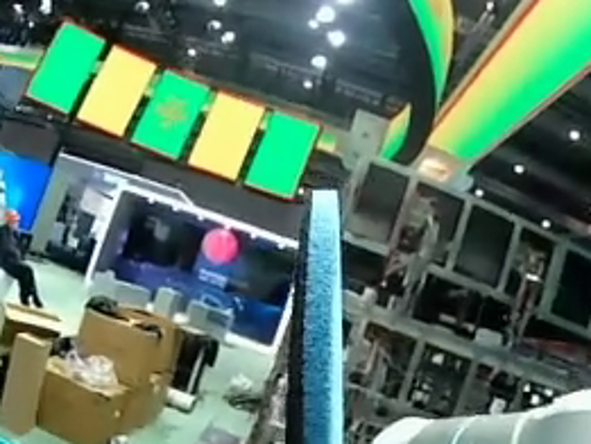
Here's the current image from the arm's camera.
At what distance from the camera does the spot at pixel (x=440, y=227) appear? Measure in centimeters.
~234.0 cm.

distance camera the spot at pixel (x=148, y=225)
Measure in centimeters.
~698.0 cm.

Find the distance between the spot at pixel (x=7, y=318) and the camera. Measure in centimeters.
~325.4 cm.

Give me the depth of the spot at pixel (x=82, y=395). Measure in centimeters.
~252.5 cm.

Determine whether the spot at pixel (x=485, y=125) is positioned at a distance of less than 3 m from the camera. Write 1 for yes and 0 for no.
0

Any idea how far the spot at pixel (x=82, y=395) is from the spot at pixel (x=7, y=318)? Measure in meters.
~1.278 m.

